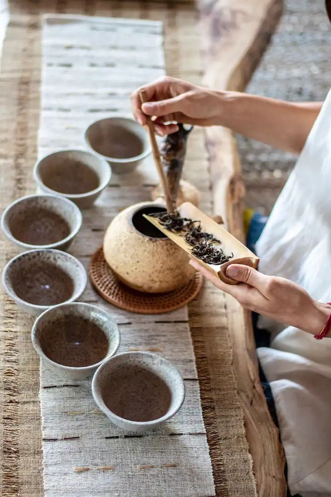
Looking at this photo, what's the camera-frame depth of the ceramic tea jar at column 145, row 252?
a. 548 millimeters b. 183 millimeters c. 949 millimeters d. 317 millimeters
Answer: c
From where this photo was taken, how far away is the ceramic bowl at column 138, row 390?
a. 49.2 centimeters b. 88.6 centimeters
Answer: b
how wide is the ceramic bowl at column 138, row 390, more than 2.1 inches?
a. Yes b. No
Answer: a
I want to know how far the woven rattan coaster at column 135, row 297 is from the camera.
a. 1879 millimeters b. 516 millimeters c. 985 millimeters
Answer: c
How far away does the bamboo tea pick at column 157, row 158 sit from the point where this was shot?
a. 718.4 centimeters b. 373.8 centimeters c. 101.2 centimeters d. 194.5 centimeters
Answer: c
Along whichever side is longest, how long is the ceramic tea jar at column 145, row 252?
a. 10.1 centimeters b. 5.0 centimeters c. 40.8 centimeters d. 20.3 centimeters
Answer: a
